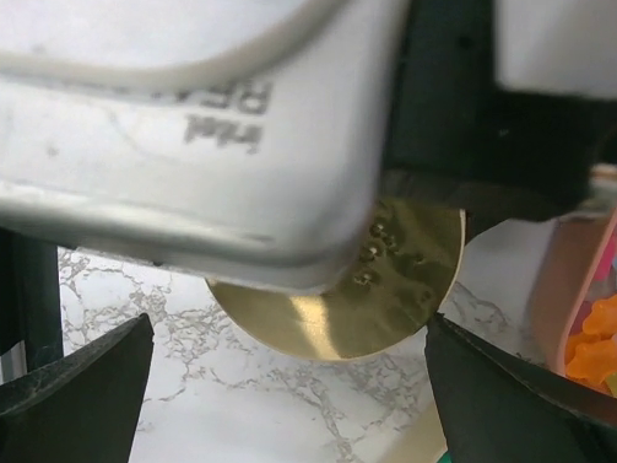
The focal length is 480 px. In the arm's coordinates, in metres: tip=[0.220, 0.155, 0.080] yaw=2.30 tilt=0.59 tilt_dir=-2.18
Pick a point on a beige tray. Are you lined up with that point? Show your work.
Beige tray: at (413, 456)
Spot straight below the gripper: (290, 327)
Error right in the image ≈ 0.047 m
Error up in the image ≈ -0.075 m
Image right, in the arm's axes = (cos(yaw), sin(yaw)) = (cos(2.30), sin(2.30)) = (-0.666, 0.746)
Image up, in the arm's axes = (-sin(yaw), cos(yaw)) = (-0.746, -0.666)
Move = error right × image right + error up × image up = 0.047 × (-0.666, 0.746) + (-0.075) × (-0.746, -0.666) = (0.025, 0.085) m
New position = tip + move = (0.220, 0.155) + (0.025, 0.085) = (0.245, 0.240) m
Length of the move = √(0.025² + 0.085²) = 0.089 m
Lined up (within 0.02 m)? 0.089 ≥ 0.02, so no
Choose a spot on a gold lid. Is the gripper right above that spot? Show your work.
Gold lid: at (398, 284)
Spot straight below the gripper: (290, 327)
Error right in the image ≈ 0.033 m
Error up in the image ≈ 0.016 m
Image right, in the arm's axes = (cos(yaw), sin(yaw)) = (cos(2.30), sin(2.30)) = (-0.666, 0.746)
Image up, in the arm's axes = (-sin(yaw), cos(yaw)) = (-0.746, -0.666)
Move = error right × image right + error up × image up = 0.033 × (-0.666, 0.746) + 0.016 × (-0.746, -0.666) = (-0.034, 0.014) m
New position = tip + move = (0.220, 0.155) + (-0.034, 0.014) = (0.186, 0.169) m
Length of the move = √((-0.034)² + 0.014²) = 0.037 m
Lined up (within 0.02 m)? 0.037 ≥ 0.02, so no
